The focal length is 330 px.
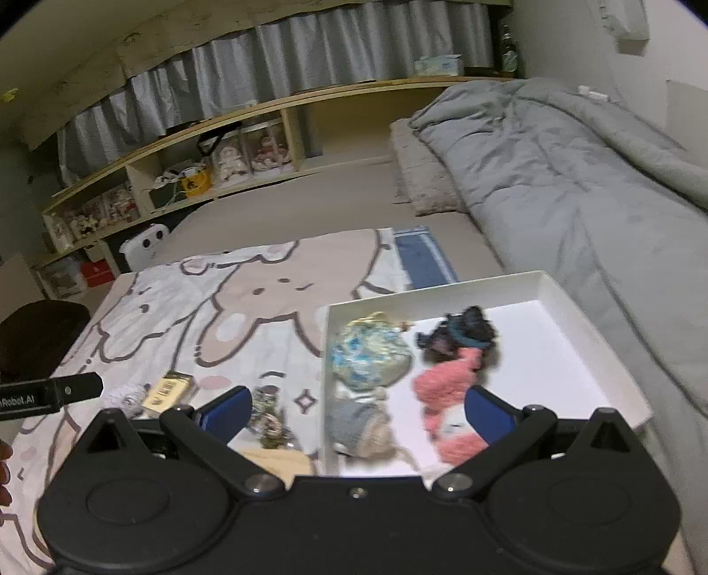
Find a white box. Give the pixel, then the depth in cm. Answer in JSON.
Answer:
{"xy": [588, 335], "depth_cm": 32.7}

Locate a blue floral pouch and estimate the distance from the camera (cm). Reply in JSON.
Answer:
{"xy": [370, 355], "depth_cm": 37.4}

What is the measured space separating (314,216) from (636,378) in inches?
30.90

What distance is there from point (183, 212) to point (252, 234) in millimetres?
629

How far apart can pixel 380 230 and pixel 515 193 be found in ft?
0.94

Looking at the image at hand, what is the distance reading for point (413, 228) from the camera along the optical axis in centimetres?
73.1

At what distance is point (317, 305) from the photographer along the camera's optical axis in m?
0.52

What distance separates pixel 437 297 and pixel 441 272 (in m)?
0.12

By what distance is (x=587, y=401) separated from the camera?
298 millimetres

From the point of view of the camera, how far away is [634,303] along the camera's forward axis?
285mm

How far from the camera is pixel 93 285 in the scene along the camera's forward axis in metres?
1.33

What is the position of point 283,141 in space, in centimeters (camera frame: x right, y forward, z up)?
(-28.9, 108.0, 61.1)

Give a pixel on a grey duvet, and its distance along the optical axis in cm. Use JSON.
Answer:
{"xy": [576, 176], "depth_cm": 48.1}

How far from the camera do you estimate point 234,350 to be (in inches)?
18.25

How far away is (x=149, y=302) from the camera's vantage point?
0.60 metres

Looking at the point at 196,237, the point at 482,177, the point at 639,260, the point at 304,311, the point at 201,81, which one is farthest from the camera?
the point at 201,81

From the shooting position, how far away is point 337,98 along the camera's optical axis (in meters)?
1.16

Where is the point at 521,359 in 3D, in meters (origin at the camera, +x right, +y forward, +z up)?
(0.195, 0.366, -0.064)

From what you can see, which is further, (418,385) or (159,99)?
(159,99)

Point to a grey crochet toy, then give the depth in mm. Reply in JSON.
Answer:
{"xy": [359, 427], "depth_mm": 282}

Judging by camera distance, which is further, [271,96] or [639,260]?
[271,96]
